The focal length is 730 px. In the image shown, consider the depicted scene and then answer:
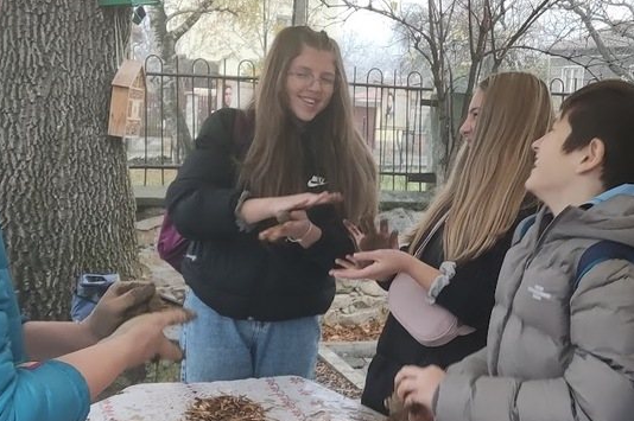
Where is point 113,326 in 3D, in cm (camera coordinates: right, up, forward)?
(-40, -23, 146)

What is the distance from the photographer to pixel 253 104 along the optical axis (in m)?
2.52

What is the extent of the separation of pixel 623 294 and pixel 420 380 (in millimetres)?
476

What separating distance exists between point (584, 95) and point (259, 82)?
1.24m

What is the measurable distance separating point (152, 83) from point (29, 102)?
10.2ft

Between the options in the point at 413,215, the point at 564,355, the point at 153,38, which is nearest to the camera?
the point at 564,355

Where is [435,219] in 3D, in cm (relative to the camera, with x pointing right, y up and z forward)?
(35, -3, 217)

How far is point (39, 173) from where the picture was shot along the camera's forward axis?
12.8 feet

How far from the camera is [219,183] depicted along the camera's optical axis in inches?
96.9

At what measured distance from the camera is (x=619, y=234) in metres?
1.38

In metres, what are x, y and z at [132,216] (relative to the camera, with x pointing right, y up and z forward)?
(-1.07, -0.03, 4.27)

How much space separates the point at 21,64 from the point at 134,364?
3.09 meters

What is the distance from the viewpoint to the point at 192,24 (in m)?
13.7

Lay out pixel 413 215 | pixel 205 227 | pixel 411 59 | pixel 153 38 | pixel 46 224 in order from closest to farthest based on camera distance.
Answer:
pixel 205 227, pixel 46 224, pixel 413 215, pixel 411 59, pixel 153 38

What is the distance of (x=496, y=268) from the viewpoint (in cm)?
190

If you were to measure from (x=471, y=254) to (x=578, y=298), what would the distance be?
0.54 meters

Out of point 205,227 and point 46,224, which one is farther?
point 46,224

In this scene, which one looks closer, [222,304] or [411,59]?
[222,304]

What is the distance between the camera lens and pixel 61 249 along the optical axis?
395 cm

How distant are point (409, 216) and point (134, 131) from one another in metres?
2.97

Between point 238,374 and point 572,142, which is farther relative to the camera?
point 238,374

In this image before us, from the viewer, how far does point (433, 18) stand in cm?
758

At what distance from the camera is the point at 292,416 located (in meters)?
1.91
